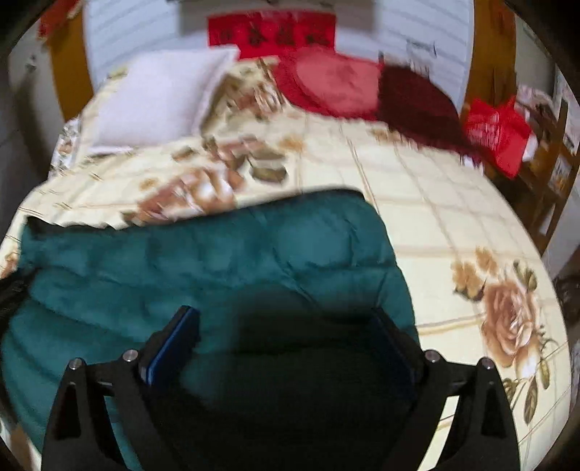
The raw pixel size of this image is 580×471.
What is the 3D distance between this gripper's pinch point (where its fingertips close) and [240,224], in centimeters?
5.8

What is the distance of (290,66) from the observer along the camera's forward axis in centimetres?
59.3

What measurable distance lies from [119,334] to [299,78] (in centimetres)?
82.6

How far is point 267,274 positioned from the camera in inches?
4.72

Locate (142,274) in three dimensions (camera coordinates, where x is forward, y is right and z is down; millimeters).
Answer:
(125, -90, 18)

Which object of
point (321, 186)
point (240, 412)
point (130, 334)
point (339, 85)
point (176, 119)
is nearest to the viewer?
point (240, 412)

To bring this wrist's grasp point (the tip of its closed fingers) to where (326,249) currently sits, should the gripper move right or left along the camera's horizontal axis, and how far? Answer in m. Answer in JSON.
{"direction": "right", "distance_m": 0.024}

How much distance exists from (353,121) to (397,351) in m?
0.718

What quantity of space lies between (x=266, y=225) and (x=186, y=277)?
0.058 m

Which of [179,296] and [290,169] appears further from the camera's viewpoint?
[290,169]

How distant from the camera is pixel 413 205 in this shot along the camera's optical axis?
11.16 inches

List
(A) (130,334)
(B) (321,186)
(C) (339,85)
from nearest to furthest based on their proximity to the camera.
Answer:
1. (A) (130,334)
2. (B) (321,186)
3. (C) (339,85)

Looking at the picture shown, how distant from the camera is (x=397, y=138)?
20.88 inches

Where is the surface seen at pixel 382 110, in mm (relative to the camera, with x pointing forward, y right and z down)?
(589, 346, -465)

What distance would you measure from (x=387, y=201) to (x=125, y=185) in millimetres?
453

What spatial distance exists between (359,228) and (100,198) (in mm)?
443

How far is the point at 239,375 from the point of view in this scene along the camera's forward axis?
0.093 m

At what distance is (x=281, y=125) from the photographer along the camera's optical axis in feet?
1.852

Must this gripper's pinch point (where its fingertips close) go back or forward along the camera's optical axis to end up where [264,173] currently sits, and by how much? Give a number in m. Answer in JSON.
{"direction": "forward", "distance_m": 0.199}

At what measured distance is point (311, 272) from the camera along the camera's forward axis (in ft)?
0.384

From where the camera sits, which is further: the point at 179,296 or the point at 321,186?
the point at 321,186

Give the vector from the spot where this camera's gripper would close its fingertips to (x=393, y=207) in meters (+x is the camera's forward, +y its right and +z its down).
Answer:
(0.150, 0.157, -0.093)

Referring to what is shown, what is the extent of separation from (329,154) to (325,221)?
0.301 meters

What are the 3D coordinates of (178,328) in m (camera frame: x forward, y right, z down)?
(0.086, -0.045, 0.036)

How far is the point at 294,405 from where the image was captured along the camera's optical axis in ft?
0.262

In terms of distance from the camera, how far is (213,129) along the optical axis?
21.74 inches

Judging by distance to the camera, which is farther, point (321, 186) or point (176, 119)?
point (176, 119)
